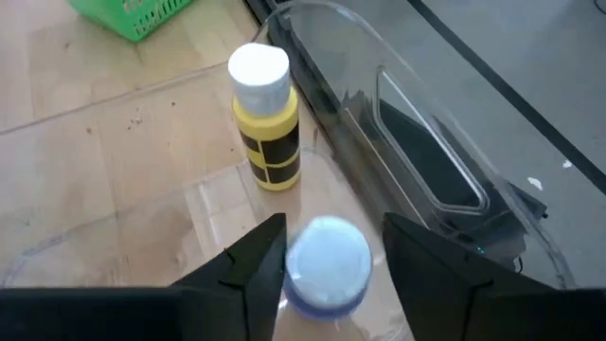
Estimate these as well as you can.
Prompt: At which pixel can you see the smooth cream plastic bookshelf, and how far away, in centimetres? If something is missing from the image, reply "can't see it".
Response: can't see it

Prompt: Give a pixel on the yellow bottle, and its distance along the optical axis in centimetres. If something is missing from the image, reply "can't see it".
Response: x=266, y=117, 14.7 centimeters

